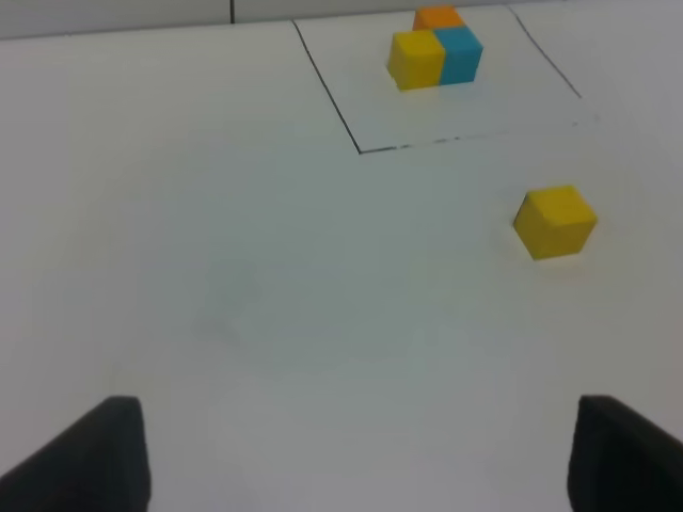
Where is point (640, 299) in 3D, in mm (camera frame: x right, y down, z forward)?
(215, 29, 478)

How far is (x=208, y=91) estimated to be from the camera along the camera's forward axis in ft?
1.964

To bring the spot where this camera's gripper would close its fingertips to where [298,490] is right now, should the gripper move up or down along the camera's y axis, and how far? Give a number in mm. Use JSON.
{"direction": "down", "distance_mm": 100}

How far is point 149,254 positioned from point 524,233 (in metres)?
0.282

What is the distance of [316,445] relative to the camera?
38.6cm

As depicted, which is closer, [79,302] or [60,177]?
[79,302]

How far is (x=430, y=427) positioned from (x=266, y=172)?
0.251 metres

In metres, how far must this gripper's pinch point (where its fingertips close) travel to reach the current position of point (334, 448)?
0.274

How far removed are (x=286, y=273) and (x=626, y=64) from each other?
451 mm

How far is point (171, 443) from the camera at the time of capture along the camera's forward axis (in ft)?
1.246

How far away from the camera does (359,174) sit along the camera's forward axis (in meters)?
0.543

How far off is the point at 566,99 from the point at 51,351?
0.502 metres

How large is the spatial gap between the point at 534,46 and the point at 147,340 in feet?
1.654

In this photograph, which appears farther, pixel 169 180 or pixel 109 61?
pixel 109 61

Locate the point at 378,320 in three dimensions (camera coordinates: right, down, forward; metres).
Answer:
(0.021, 0.042, 0.447)

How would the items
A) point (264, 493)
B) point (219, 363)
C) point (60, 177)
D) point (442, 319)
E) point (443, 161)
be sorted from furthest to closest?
point (443, 161)
point (60, 177)
point (442, 319)
point (219, 363)
point (264, 493)

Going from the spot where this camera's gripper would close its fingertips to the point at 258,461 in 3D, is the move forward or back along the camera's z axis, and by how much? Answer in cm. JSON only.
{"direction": "forward", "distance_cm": 25.3}

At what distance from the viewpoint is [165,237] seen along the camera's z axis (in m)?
0.481

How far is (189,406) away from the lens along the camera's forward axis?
39.5 cm

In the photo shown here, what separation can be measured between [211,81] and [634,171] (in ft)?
1.277

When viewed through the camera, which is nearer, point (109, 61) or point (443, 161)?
point (443, 161)

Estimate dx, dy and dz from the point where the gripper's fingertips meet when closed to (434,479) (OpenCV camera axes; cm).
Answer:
(4.7, 9.7, 25.4)

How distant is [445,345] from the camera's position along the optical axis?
17.26 inches

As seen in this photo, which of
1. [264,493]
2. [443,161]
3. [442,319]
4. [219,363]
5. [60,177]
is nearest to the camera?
[264,493]

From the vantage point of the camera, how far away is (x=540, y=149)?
1.904 ft

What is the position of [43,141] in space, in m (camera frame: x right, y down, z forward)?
(-0.250, -0.098, 0.537)

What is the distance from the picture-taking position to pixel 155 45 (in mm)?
637
